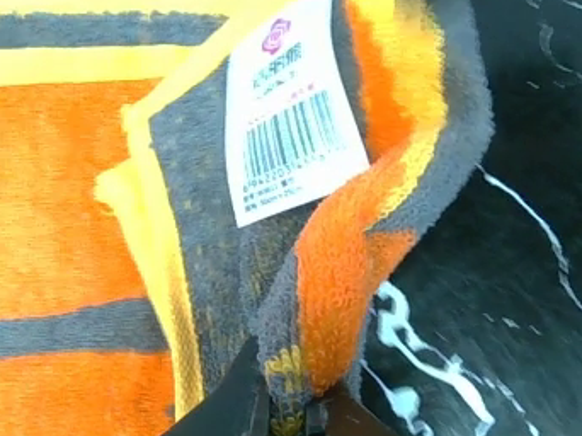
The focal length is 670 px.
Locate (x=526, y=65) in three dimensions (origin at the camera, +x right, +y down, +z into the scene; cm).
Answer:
(6.4, -4.1, 18.4)

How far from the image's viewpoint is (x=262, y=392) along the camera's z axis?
11.2 cm

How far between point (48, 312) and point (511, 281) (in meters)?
0.116

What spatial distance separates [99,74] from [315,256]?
0.334ft

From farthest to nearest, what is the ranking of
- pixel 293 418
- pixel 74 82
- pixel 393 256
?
pixel 74 82
pixel 393 256
pixel 293 418

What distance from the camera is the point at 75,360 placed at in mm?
159

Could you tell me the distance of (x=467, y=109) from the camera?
0.451 ft

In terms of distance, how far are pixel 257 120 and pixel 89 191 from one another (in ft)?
0.181

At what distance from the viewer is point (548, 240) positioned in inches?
6.60

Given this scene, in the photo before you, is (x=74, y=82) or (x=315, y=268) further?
(x=74, y=82)

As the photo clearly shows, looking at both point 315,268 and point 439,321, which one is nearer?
point 315,268

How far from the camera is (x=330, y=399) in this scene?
0.352ft

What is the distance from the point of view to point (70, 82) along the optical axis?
189 millimetres

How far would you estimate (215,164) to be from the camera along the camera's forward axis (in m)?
0.160

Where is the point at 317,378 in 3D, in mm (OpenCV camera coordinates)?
(4, 27, 109)

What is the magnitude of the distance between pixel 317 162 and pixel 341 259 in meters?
0.026

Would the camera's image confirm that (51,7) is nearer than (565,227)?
No

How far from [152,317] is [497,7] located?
0.417ft

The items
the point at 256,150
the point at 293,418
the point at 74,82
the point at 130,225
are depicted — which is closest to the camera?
the point at 293,418

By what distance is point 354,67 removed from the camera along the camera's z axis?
0.144m

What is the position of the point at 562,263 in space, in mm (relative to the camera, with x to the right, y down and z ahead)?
(68, 11, 165)

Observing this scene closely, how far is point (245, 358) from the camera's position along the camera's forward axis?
0.129 meters
